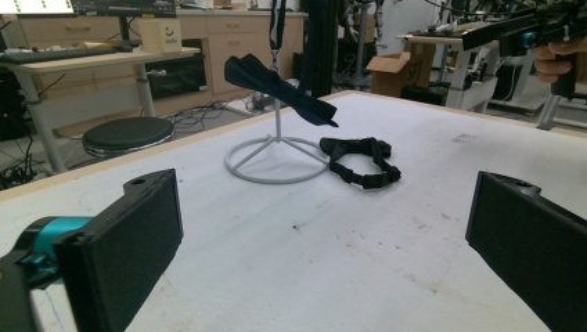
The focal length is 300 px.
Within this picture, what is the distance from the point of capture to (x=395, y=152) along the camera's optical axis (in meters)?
0.423

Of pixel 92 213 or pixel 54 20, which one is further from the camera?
pixel 54 20

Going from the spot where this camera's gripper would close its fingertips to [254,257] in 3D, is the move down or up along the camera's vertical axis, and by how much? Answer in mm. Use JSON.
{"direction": "down", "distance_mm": 66}

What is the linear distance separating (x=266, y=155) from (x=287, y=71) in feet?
10.151

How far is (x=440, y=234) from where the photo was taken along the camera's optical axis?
266 millimetres

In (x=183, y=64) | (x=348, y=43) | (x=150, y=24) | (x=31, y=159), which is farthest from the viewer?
(x=348, y=43)

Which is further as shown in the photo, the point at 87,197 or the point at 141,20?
the point at 141,20

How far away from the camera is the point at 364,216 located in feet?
0.953

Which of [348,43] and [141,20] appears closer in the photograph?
[141,20]

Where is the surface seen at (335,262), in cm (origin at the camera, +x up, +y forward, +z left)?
(-7.6, 23.6, -3.3)

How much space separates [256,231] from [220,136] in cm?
24.5

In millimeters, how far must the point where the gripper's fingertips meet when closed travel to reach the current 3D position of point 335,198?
209

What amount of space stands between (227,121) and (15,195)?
2.215m

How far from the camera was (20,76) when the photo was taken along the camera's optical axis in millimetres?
1347

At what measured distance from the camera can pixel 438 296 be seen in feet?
0.679

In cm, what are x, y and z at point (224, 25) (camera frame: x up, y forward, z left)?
(127.3, 271.1, 62.3)

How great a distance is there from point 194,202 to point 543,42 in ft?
1.324

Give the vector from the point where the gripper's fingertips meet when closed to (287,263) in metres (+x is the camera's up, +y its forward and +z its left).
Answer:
(-0.069, 0.121, 0.015)

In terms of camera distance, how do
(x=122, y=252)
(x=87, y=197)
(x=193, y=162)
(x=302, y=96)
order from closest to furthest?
(x=122, y=252), (x=302, y=96), (x=87, y=197), (x=193, y=162)

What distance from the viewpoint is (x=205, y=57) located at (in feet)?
8.876

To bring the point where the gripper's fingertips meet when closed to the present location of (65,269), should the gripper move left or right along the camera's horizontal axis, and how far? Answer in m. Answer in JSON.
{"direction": "left", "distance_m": 0.050}

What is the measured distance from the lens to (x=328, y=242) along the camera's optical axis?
0.842 ft

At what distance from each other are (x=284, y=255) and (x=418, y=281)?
4.04 inches

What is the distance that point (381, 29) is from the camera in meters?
3.554

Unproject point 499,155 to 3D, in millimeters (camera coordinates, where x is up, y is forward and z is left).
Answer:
(15, 417, -287)

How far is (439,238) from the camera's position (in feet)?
0.857

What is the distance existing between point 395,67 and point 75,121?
2.008 m
